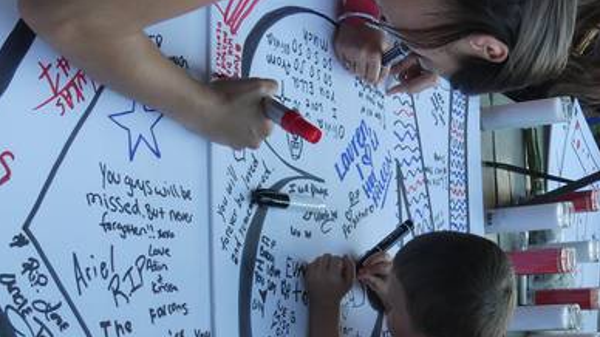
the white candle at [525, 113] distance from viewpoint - 65.6 in
